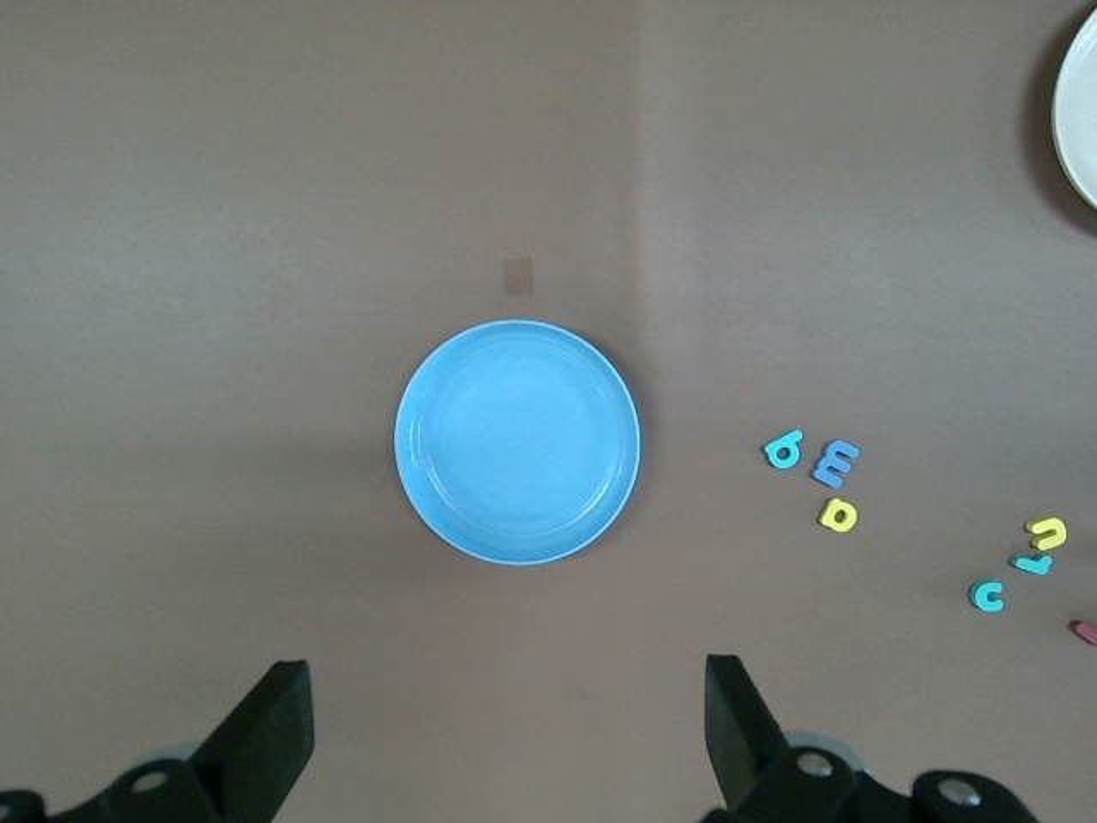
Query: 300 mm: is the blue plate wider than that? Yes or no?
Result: No
